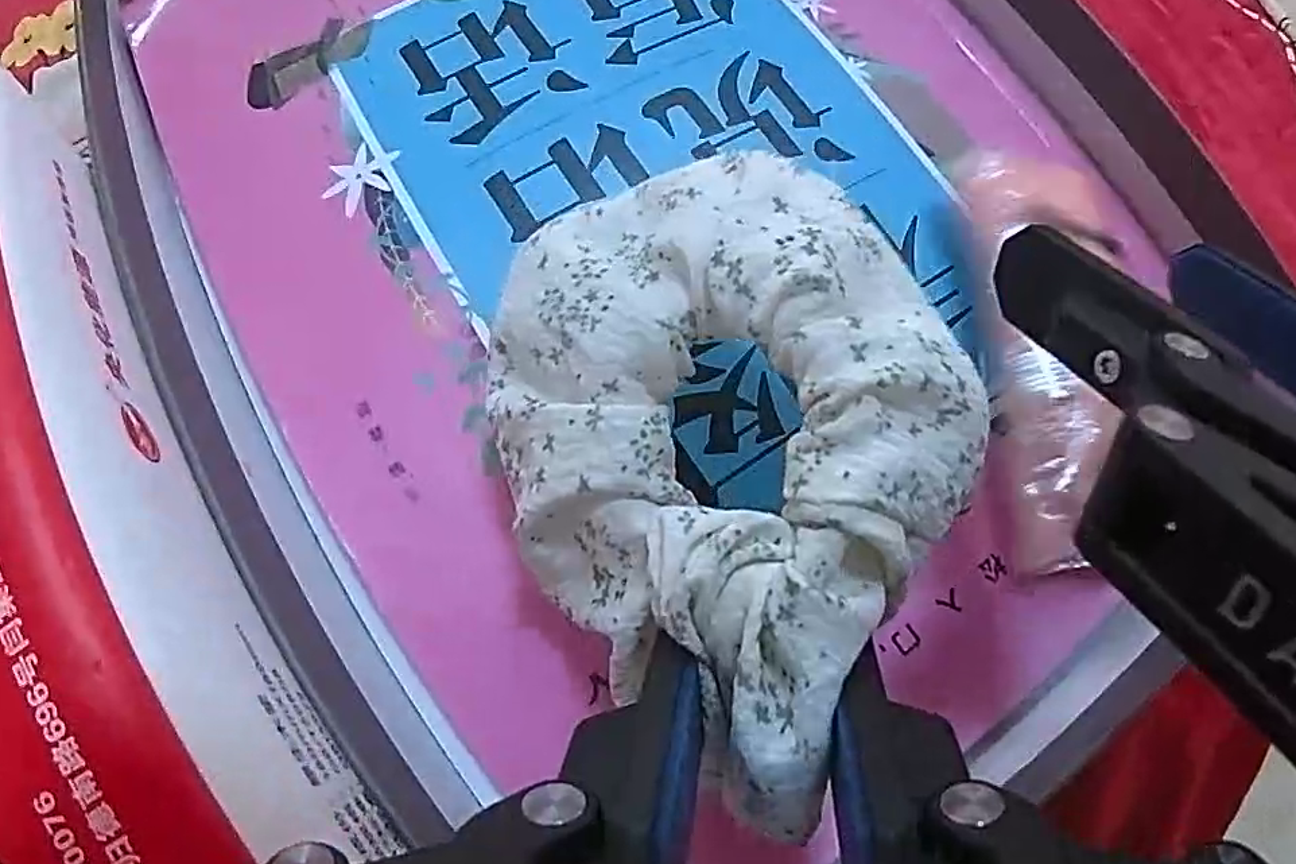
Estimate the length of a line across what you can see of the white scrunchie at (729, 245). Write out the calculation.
True span: about 7.2 cm
Edge pixels: (562, 610), (953, 339)
Apparent span = sqrt((953 - 562)^2 + (610 - 339)^2) = 476 px
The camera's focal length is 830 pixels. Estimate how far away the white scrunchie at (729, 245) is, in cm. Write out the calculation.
Depth = focal length * true span / apparent span = 830 * 7.2 / 476 = 12.6 cm
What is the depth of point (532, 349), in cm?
12.3
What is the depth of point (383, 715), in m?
0.134
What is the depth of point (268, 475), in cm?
14.4
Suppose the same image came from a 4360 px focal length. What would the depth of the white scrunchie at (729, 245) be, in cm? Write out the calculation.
Depth = focal length * true span / apparent span = 4360 * 7.2 / 476 = 65.9 cm
